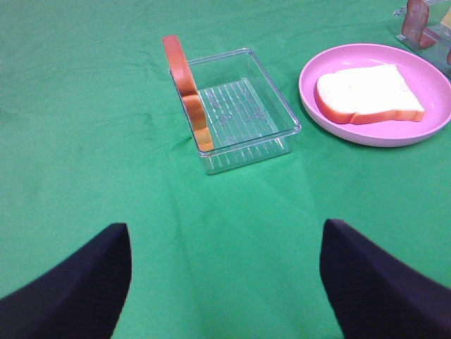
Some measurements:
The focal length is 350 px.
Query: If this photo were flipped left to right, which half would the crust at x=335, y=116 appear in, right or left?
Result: Left
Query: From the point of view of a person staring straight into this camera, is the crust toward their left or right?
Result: Left
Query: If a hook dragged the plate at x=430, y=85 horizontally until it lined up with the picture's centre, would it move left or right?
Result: Left
